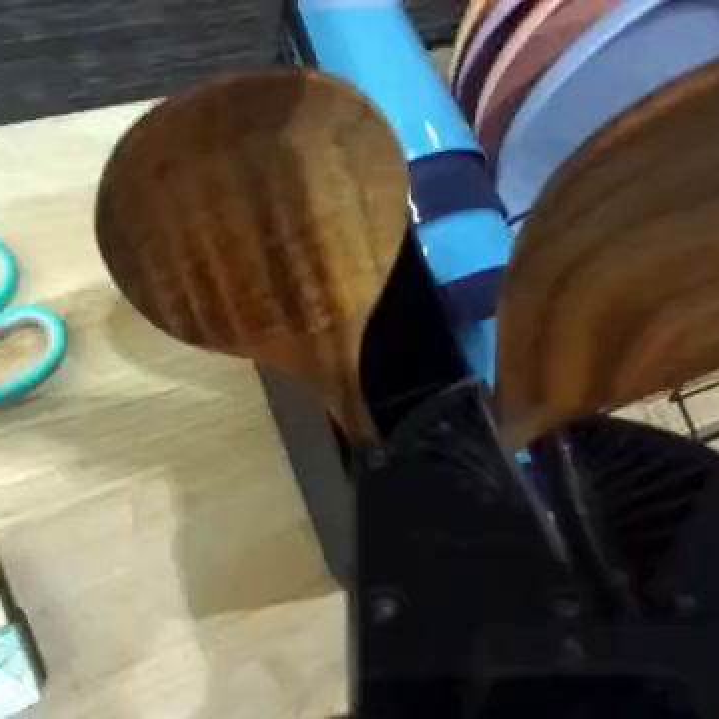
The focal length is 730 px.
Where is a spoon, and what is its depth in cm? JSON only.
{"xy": [256, 182], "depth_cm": 15.3}
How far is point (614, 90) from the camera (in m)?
0.35
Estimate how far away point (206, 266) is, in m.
0.16
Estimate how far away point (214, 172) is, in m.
0.15
